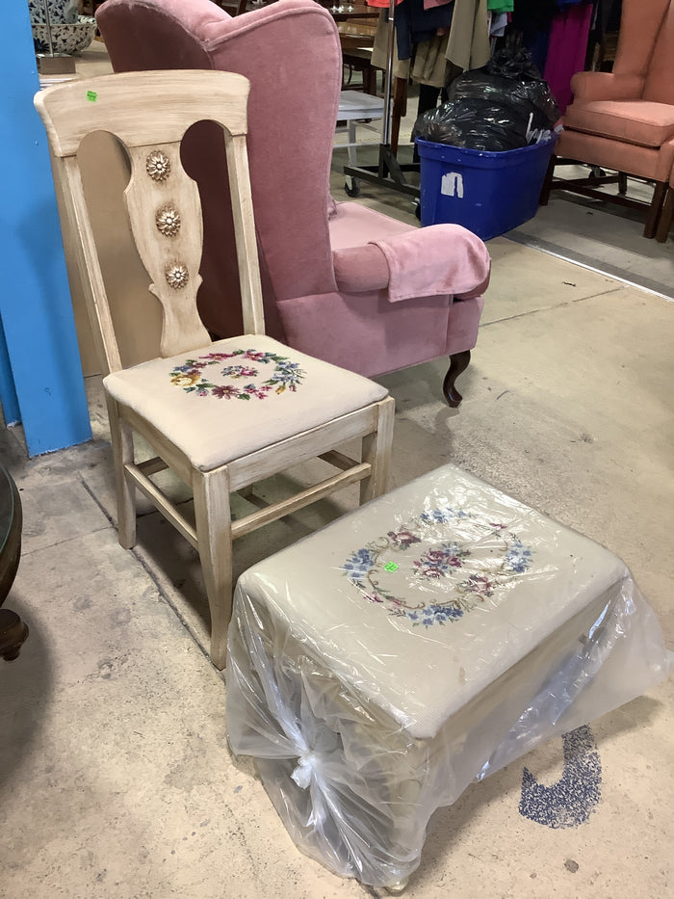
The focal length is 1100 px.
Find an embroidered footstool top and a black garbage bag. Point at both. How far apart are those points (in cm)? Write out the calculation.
Embroidered footstool top: at (433, 593), depth ≈ 173.6 cm
Black garbage bag: at (494, 107), depth ≈ 375.7 cm
Difference across the image ≈ 144.5 cm
Depth difference = 375.7 − 173.6 = 202.1 cm
Straight-line distance = √(difference across the image² + depth difference²) = √(144.5² + 202.1²) = 248.4 cm
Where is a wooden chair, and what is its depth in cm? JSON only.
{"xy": [194, 374], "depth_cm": 202.0}
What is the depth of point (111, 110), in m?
1.916
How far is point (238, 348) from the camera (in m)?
2.126
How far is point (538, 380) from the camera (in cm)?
297.6
